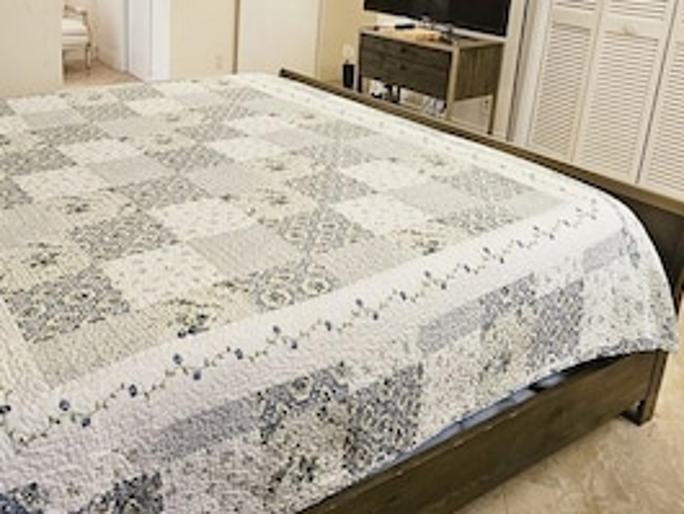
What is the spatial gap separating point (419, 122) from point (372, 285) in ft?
3.98

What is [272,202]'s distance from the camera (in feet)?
5.49

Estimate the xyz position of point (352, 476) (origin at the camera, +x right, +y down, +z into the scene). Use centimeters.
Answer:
(0, 40, 142)

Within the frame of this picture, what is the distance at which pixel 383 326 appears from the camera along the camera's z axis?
4.52 ft

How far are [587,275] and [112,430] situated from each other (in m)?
1.21

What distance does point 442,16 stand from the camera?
4.01 meters

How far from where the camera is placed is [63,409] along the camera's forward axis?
1012 millimetres

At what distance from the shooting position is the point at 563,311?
68.8 inches

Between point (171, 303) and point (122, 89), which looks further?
point (122, 89)

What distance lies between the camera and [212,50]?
4.91 meters

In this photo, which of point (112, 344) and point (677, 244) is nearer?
point (112, 344)

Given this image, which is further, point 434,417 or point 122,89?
point 122,89

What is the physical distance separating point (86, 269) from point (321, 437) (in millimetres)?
543

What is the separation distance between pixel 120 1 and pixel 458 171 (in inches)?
169

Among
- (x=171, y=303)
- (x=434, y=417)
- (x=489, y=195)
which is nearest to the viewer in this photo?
(x=171, y=303)

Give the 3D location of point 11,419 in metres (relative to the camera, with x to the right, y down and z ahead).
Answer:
(-0.49, 0.23, 0.97)

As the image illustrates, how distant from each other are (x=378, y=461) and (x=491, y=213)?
649mm

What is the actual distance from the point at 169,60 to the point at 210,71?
39cm

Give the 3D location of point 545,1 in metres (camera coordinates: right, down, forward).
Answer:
(1.12, -1.46, 3.81)

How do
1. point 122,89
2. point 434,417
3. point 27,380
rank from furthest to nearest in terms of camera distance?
1. point 122,89
2. point 434,417
3. point 27,380

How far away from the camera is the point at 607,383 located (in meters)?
2.00

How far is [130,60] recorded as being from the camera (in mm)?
5221

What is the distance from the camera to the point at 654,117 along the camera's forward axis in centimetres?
359
